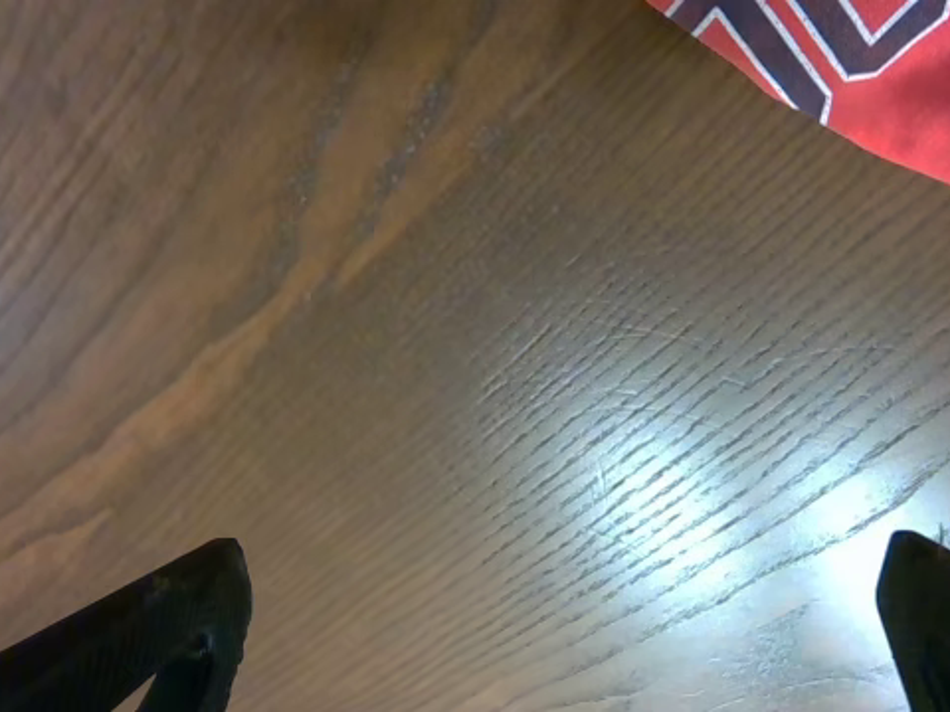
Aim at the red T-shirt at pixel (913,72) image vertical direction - up
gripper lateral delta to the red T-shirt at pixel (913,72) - right by 0.086 metres
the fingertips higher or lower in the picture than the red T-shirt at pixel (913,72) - lower
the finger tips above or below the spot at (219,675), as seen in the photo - above
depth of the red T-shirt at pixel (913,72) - 0.154 metres
